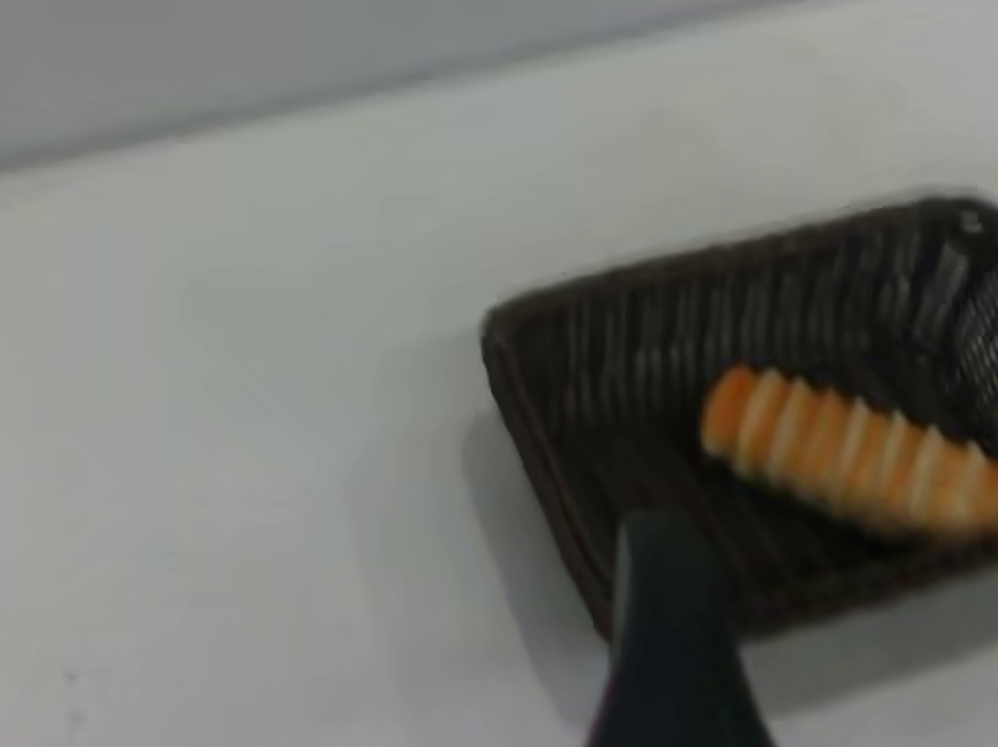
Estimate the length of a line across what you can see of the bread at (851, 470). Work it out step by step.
True size ≈ 5.9 cm
Endpoints: (834, 516), (876, 408)
Size in pixels = √((876 − 834)² + (516 − 408)²) = 116 px
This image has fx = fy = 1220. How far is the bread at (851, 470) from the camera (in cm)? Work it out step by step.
Depth = focal length × true size ÷ size in pixels = 1220 × 5.9 ÷ 116 = 62.1 cm
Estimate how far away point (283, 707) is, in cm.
57.8
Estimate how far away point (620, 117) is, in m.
0.856
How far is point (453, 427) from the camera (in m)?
0.684
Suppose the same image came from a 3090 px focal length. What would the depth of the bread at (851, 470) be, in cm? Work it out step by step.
Depth = focal length × true size ÷ size in pixels = 3090 × 5.9 ÷ 116 = 157.2 cm
